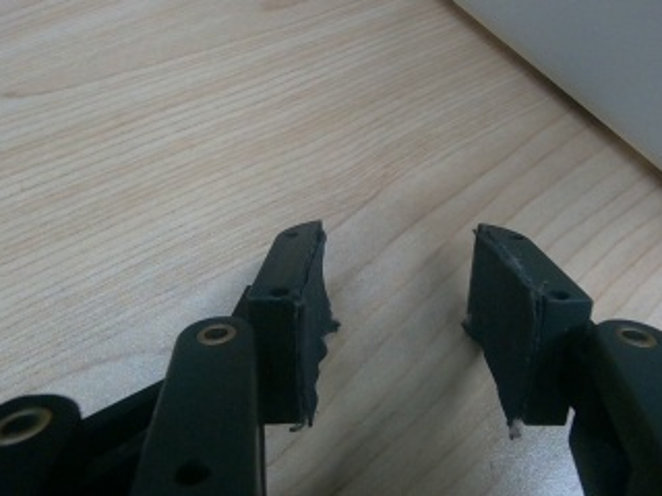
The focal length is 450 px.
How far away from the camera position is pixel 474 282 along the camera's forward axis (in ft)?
0.300

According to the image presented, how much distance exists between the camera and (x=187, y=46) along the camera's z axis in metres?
0.158

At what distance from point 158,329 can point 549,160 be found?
118mm

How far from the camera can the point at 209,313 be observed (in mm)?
110

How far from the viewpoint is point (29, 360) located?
106 mm

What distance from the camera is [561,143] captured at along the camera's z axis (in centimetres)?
13.4

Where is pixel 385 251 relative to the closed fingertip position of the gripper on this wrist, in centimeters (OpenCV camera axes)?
(-0.2, -0.7, 0.5)

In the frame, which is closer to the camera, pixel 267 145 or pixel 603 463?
pixel 603 463

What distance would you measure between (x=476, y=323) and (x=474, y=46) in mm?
106

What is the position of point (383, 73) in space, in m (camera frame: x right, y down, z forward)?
(0.018, -0.059, 0.150)

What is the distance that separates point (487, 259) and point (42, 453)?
0.074 metres

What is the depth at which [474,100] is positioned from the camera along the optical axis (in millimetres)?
144

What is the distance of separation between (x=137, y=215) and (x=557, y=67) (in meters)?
0.134

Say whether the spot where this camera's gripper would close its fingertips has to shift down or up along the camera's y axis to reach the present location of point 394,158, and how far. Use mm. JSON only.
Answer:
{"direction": "up", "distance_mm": 34}

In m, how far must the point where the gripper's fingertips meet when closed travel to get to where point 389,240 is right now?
0.011

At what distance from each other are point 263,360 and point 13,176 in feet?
0.344

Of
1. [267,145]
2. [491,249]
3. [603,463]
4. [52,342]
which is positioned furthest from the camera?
[267,145]

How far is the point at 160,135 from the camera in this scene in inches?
5.45

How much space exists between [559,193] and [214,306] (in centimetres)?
10.0

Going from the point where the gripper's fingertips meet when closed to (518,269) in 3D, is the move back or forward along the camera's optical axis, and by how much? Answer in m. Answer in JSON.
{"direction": "back", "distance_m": 0.038}

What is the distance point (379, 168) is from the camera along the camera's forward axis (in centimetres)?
13.1

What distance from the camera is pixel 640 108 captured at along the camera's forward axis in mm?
120

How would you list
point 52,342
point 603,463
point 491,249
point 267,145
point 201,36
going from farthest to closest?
point 201,36
point 267,145
point 52,342
point 491,249
point 603,463

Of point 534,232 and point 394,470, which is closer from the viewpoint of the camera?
point 394,470

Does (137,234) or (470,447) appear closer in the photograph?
(470,447)

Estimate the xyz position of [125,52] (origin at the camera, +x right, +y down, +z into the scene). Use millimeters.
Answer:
(-70, -67, 157)

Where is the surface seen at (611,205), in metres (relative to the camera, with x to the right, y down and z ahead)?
(0.080, -0.012, 0.123)
